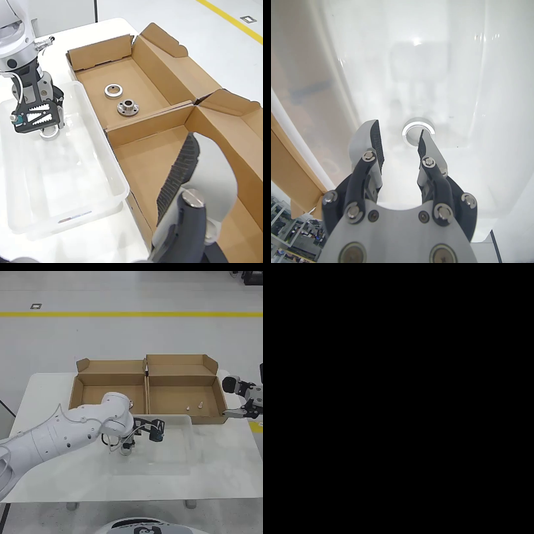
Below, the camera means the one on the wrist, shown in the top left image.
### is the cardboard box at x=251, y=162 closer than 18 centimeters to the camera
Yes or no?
no

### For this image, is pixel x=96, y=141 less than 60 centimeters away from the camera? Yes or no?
yes

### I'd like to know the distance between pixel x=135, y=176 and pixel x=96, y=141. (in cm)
About 12.0 centimeters apart.

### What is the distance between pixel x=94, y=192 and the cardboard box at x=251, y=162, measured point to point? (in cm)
30.4 centimeters or so.

